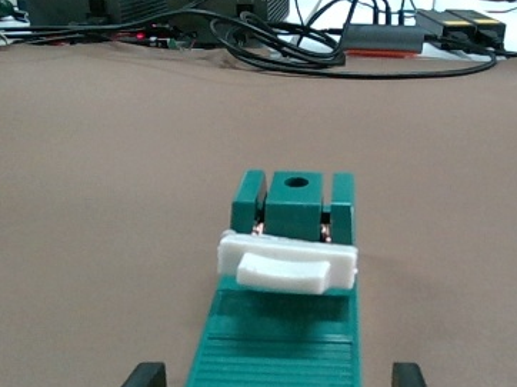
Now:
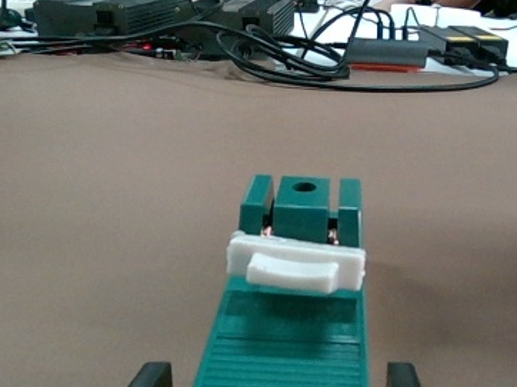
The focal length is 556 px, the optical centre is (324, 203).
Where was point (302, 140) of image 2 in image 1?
[297, 130]
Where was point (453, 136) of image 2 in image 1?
[449, 123]
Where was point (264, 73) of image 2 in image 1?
[260, 61]
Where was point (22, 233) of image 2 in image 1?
[15, 230]
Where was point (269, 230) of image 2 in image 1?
[261, 227]
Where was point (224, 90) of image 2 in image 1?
[219, 79]
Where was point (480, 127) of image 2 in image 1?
[477, 114]
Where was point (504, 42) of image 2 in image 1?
[502, 25]
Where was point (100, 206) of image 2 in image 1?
[94, 201]
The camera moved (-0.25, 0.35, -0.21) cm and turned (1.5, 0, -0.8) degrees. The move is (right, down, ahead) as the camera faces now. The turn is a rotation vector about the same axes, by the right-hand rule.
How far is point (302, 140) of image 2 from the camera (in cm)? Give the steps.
Same point in image 1: (297, 130)
Lens distortion: small
Without the rotation = (297, 130) rotated by (-1.5, 0, 0.8) degrees = (298, 144)
Parallax in x = 298 - 302 = -4 px, too small to triangulate
Depth by eye ≈ 39.2 cm
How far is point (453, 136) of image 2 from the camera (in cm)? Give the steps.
Same point in image 1: (449, 123)
Lens distortion: small
Without the rotation = (449, 123) rotated by (-1.5, 0, 0.8) degrees = (450, 140)
Parallax in y = 140 - 136 = 4 px, too small to triangulate
Depth by eye ≈ 41.1 cm
